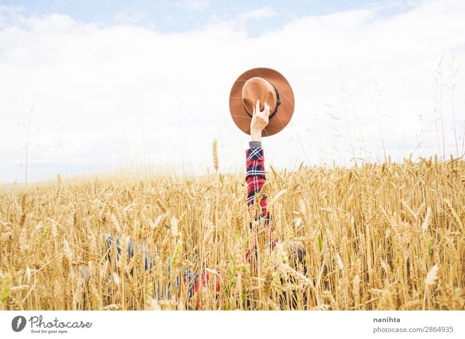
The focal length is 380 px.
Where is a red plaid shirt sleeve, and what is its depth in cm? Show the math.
Location: (257, 183)
Edge pixels: (251, 148), (272, 247)
Size in pixels = sqrt((272 - 251)**2 + (247 - 148)**2) = 101 px
Real size ~ 50.8 cm
Depth = focal length * real size / size in pixels = 380 * 50.8 / 101 = 191.1 cm
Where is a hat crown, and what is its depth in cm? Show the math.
Location: (258, 93)
Edge pixels: (242, 95), (275, 93)
Size in pixels = sqrt((275 - 242)**2 + (95 - 93)**2) = 33 px
Real size ~ 17.5 cm
Depth = focal length * real size / size in pixels = 380 * 17.5 / 33 = 201.5 cm
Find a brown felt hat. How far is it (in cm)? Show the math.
Location: (266, 94)
Edge pixels: (231, 90), (293, 108)
Size in pixels = sqrt((293 - 231)**2 + (108 - 90)**2) = 65 px
Real size ~ 36.8 cm
Depth = focal length * real size / size in pixels = 380 * 36.8 / 65 = 215.1 cm
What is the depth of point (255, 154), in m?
1.92
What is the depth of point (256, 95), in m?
2.01
